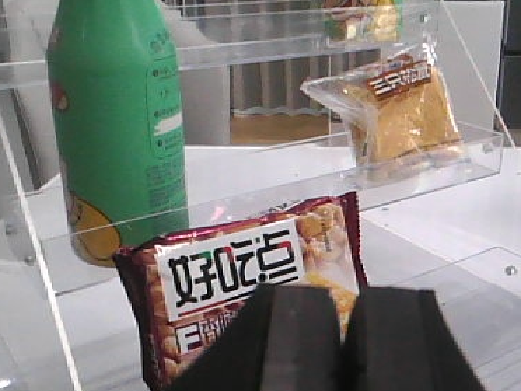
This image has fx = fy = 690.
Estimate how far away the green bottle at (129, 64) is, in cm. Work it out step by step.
Actual span ≈ 6.3 cm
Edge pixels: (47, 73), (177, 60)
Apparent span = sqrt((177 - 47)^2 + (73 - 60)^2) = 131 px
Distance from the camera = focal length * actual span / apparent span = 690 * 6.3 / 131 = 33.2 cm
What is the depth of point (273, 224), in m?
0.372
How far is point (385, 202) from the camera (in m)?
0.474
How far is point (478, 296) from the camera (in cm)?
55.4
